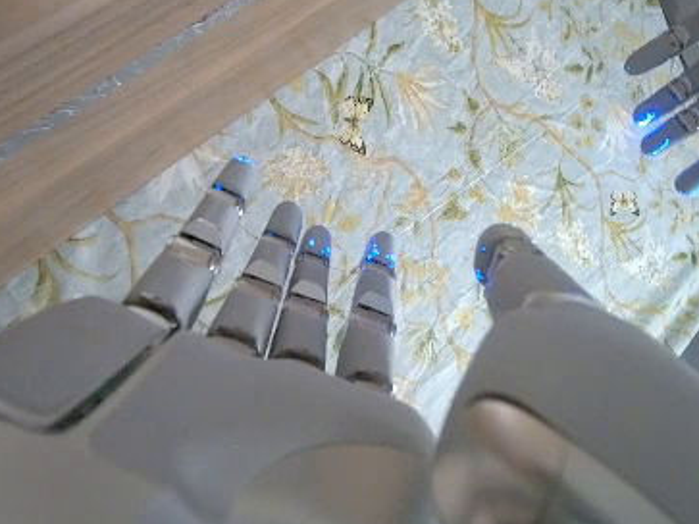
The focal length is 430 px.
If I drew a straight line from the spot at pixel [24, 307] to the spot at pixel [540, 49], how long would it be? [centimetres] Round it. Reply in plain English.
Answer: The 3D distance between the spot at pixel [24, 307] and the spot at pixel [540, 49] comes to 87 centimetres.
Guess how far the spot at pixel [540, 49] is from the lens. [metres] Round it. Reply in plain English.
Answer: From the lens, the spot at pixel [540, 49] is about 0.79 metres away.
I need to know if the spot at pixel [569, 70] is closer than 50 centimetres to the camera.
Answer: No
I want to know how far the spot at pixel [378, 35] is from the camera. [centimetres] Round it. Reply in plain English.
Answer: The distance between the lens and the spot at pixel [378, 35] is 65 centimetres.
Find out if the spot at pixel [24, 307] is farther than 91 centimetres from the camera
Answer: No
